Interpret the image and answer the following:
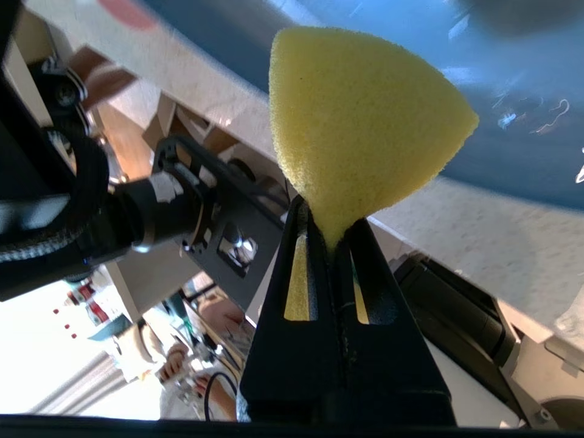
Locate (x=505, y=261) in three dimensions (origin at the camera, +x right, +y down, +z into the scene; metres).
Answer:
(0.130, 0.026, 0.239)

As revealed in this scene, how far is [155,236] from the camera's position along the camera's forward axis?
1.475ft

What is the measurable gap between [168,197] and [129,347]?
4.343 metres

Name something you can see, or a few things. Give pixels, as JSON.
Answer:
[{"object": "yellow sponge", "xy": [358, 121]}]

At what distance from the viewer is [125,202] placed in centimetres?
43.2

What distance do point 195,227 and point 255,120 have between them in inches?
7.99

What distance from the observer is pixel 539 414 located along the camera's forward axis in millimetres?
357

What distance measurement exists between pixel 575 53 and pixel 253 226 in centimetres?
33.7

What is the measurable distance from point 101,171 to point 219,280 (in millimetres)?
381

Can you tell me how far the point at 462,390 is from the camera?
0.351 meters

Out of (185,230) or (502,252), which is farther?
(185,230)

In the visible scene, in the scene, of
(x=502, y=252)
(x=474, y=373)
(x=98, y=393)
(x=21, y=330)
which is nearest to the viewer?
(x=502, y=252)

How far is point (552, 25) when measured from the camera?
179 millimetres

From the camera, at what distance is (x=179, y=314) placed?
2070mm

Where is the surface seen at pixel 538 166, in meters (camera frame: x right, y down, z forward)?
(0.129, -0.027, 0.206)

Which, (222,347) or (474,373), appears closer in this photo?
(474,373)

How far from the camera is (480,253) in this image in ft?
0.816

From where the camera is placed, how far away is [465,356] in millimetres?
379
